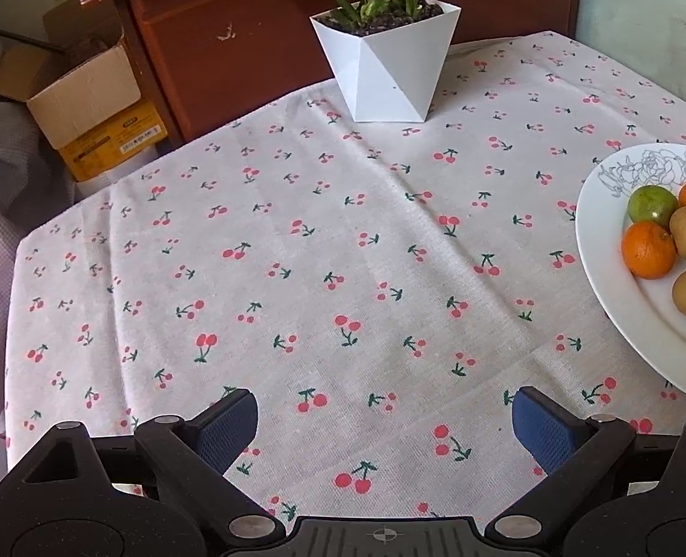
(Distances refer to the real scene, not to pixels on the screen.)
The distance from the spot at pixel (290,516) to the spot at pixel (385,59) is 11 inches.
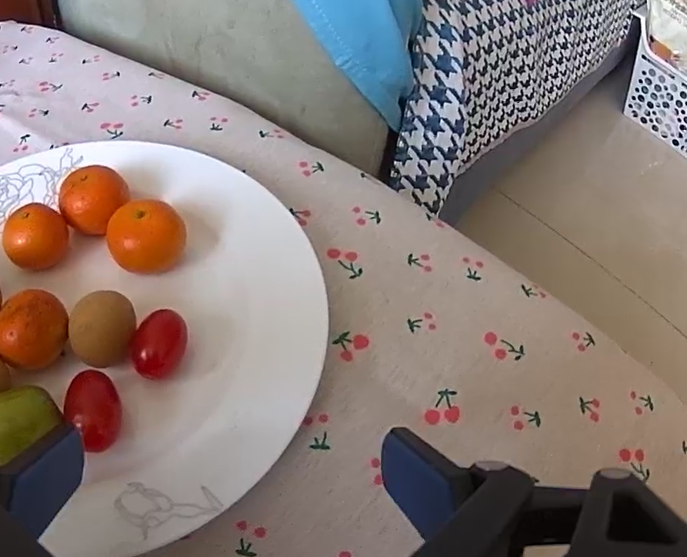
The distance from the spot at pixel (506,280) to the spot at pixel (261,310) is 5 inches.
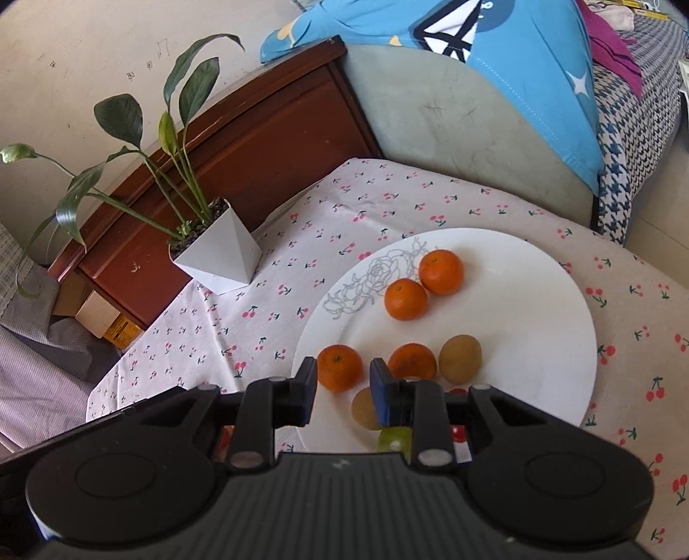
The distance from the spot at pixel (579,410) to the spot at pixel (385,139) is 17 inches.
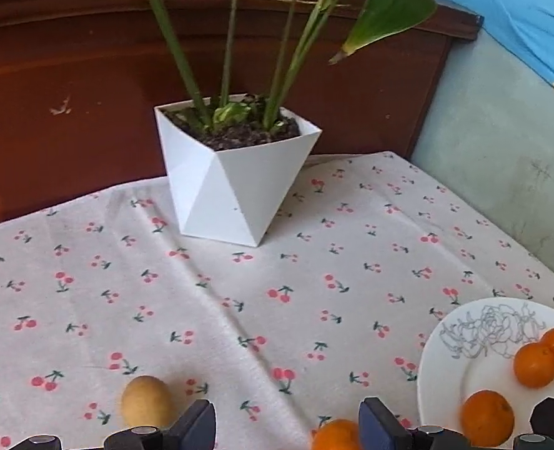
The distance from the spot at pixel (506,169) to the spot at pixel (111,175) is 15 inches.
